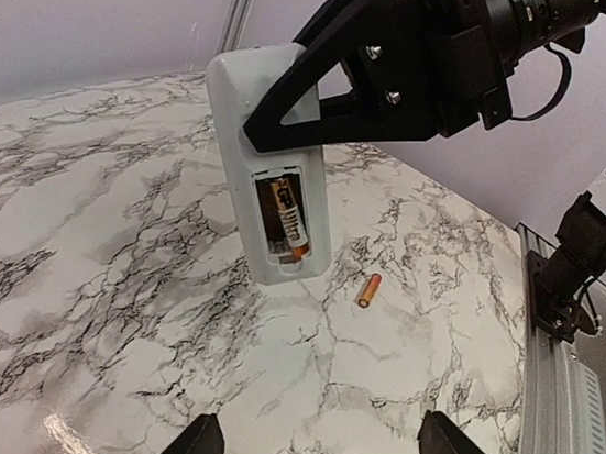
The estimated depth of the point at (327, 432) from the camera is 20 cm.
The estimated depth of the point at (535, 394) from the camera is 28 cm.
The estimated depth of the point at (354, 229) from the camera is 41 cm.
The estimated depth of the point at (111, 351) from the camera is 20 cm.
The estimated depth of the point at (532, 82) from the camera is 53 cm.
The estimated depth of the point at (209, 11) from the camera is 68 cm.
